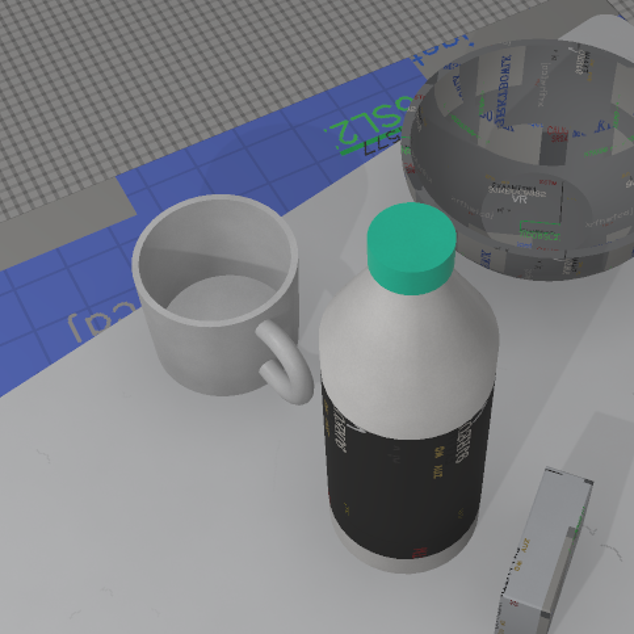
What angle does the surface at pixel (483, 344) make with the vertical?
28 degrees

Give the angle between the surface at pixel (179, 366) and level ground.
87 degrees

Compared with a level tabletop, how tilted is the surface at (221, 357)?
88 degrees

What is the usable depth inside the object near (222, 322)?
5.6 centimetres

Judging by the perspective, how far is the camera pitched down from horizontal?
55 degrees

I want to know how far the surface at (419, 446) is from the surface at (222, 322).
13.2 centimetres

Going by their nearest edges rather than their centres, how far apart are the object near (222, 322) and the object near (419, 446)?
2.2 centimetres

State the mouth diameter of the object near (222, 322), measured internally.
6.9 centimetres

